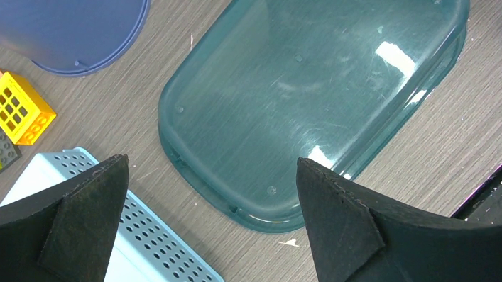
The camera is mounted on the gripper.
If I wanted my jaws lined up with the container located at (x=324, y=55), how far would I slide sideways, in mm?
About 107 mm to the right, I think.

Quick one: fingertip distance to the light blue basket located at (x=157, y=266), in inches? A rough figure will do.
Estimated at 9 in.

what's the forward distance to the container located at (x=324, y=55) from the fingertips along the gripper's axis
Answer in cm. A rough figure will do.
Around 16 cm forward.

